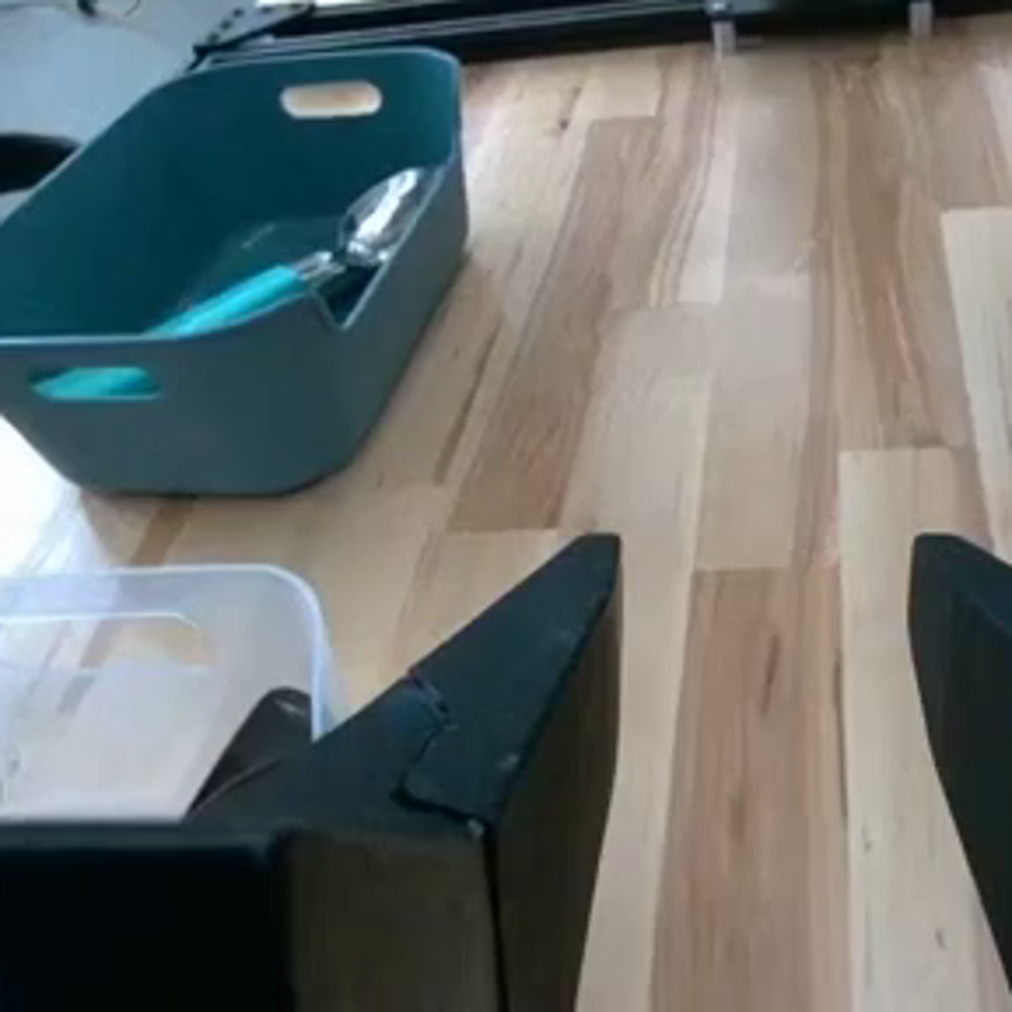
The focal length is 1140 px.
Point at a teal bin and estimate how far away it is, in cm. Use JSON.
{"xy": [204, 190], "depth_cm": 51.0}
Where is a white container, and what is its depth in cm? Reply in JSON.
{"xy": [75, 681], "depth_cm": 33.9}
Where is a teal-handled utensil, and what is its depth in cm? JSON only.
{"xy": [89, 383], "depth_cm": 35.7}
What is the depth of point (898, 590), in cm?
32.3
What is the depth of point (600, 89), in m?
0.615
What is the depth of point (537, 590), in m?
0.091
